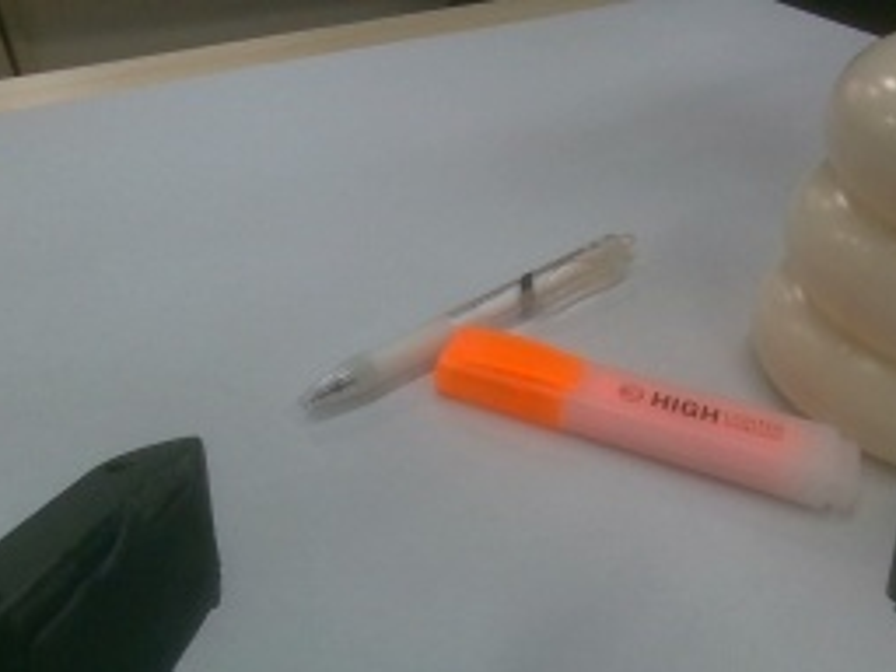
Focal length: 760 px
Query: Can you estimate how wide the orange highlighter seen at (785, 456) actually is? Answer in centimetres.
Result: I'd say 2.1 cm.
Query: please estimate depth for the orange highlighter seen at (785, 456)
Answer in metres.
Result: Roughly 0.204 m.
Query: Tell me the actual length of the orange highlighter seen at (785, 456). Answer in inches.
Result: Probably 4.8 in.
